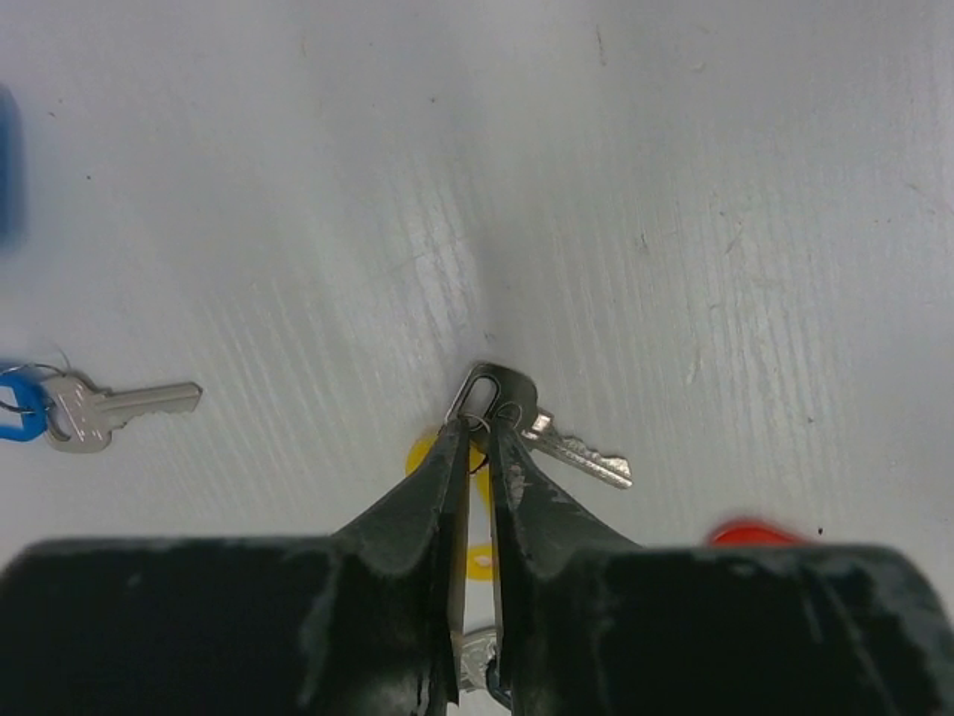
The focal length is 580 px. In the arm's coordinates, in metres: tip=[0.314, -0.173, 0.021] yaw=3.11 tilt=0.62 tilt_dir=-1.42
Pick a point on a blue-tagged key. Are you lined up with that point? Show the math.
Blue-tagged key: at (32, 399)
Spot straight below the gripper: (479, 425)
Gap right in the picture ≈ -0.128 m
Gap up in the picture ≈ 0.004 m
Picture right, in the arm's axes = (cos(yaw), sin(yaw)) = (cos(3.11), sin(3.11)) = (-1.000, 0.032)
Picture up, in the arm's axes = (-sin(yaw), cos(yaw)) = (-0.032, -1.000)
Move = gap right * picture right + gap up * picture up = -0.128 * (-1.000, 0.032) + 0.004 * (-0.032, -1.000) = (0.128, -0.008) m
Goal = tip + move = (0.314, -0.173) + (0.128, -0.008) = (0.442, -0.181) m
Distance to move = sqrt(0.128^2 + (-0.008)^2) = 0.128 m
Lined up (within 0.02 m)? 0.128 >= 0.02, so no
